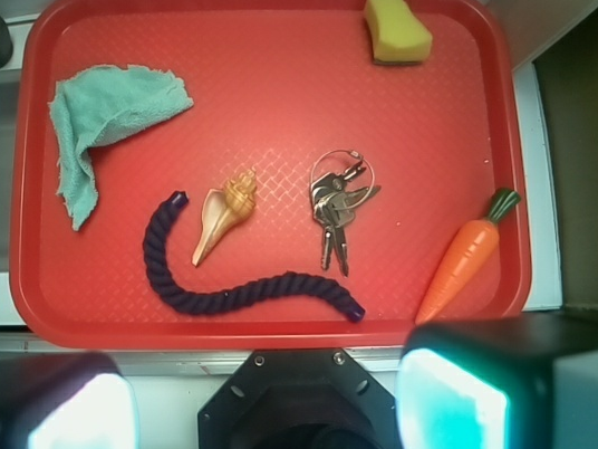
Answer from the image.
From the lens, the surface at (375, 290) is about 29 centimetres away.
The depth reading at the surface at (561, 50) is 31 centimetres.
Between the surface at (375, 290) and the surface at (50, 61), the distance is 33 centimetres.
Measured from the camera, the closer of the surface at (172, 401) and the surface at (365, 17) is the surface at (172, 401).
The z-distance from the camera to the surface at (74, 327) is 26 centimetres.
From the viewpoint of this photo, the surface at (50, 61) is 29 centimetres away.
